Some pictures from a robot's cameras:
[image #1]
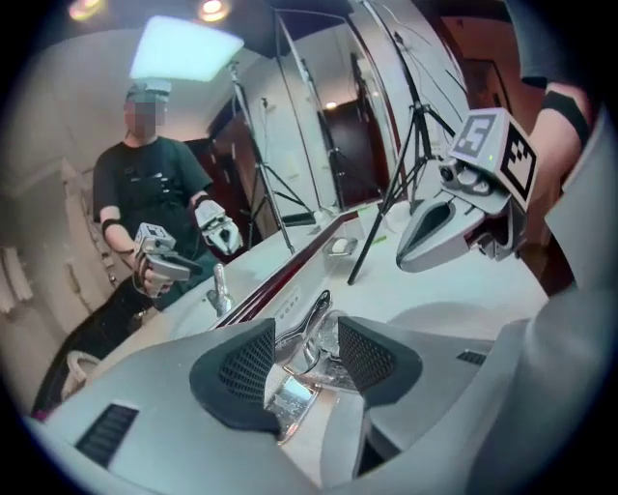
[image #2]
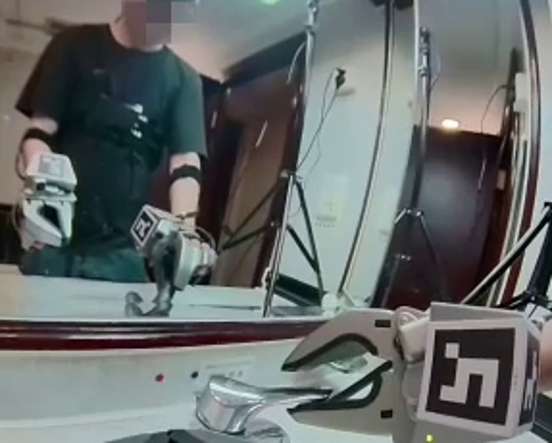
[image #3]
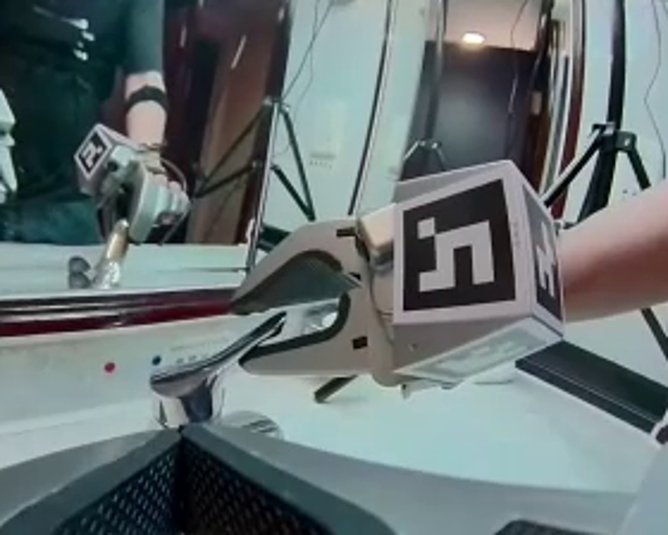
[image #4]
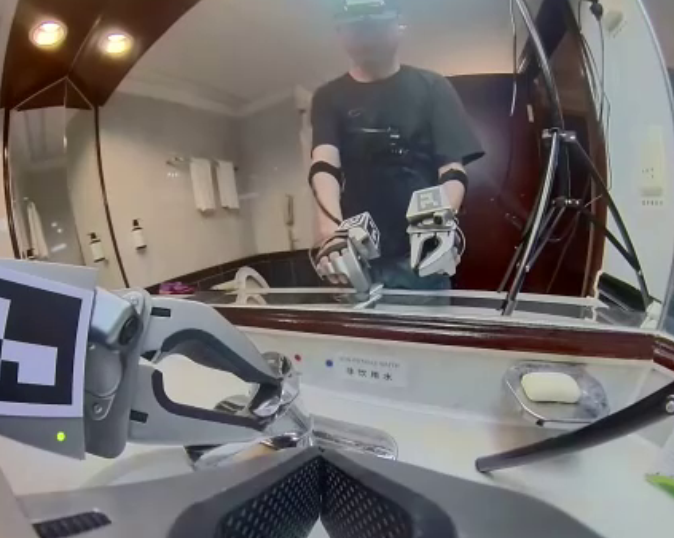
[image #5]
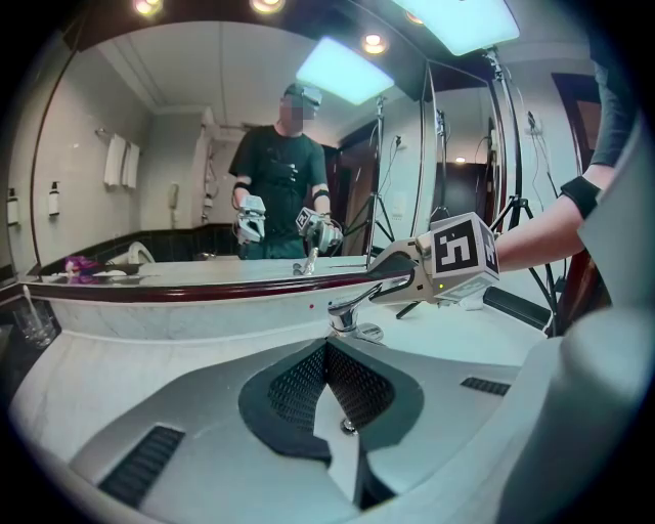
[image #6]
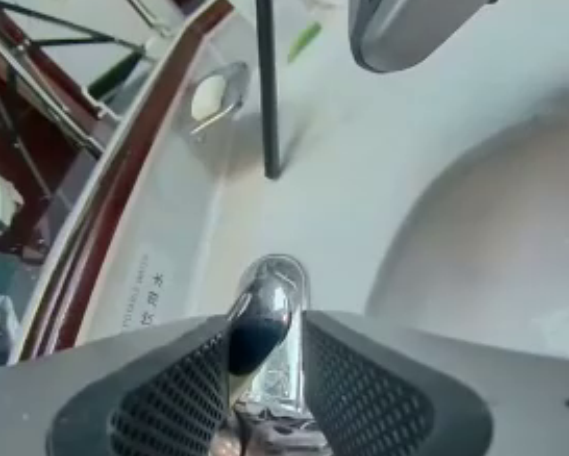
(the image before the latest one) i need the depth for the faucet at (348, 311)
The camera is 27.7 centimeters from the faucet at (348, 311).

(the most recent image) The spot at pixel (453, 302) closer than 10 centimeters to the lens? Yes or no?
no

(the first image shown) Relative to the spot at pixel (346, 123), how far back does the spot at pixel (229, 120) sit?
The spot at pixel (229, 120) is farther by 48.1 centimeters.

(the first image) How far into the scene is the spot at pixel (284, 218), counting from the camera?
Its depth is about 109.7 centimeters.

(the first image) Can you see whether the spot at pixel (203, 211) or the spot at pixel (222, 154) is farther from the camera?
The spot at pixel (222, 154) is the more distant one.

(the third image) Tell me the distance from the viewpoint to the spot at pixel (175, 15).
Close to 144.5 centimeters.

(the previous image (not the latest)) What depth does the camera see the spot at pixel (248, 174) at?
Depth: 69.4 centimeters.

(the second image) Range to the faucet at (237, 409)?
Maybe 23.7 centimeters.

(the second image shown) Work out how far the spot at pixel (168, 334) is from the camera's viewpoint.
Roughly 30.2 centimeters from the viewpoint.

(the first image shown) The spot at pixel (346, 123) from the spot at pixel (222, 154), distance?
approx 140.9 centimeters

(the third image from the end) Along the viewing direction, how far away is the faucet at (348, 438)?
Its depth is about 23.7 centimeters.

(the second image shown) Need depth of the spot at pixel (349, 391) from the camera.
The camera is 42.2 centimeters from the spot at pixel (349, 391).

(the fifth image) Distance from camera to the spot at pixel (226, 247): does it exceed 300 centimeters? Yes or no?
no

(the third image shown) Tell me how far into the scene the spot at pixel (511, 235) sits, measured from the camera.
I'd estimate 14.8 centimeters.

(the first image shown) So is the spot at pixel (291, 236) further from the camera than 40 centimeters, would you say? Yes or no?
yes

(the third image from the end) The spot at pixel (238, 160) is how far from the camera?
Looks like 192.0 centimeters.

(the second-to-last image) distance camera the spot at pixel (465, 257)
About 12.4 centimeters.

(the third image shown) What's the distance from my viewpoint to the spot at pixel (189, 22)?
152.1 centimeters, roughly.

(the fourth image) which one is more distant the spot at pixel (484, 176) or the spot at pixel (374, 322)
The farther one is the spot at pixel (484, 176).

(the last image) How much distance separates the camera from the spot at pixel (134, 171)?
About 26.0 centimeters.

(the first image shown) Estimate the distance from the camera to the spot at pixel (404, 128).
Estimated at 46.5 centimeters.

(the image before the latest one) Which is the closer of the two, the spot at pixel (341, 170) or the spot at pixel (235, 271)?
It looks like the spot at pixel (235, 271) is nearer.

